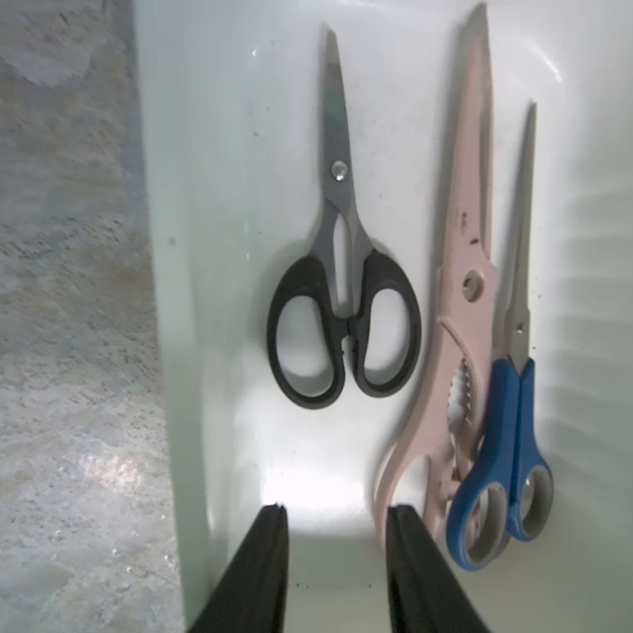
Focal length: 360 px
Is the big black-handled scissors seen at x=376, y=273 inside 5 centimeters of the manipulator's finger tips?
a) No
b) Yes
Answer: a
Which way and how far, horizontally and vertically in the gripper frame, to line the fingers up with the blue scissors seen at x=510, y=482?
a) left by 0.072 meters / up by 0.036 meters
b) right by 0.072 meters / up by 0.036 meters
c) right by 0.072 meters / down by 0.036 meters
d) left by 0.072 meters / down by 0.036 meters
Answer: c
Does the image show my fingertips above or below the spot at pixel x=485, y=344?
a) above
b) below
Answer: b
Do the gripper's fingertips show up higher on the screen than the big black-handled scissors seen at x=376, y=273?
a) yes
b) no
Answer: b
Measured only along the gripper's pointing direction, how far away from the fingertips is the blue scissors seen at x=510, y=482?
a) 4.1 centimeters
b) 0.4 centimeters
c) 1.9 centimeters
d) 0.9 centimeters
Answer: a
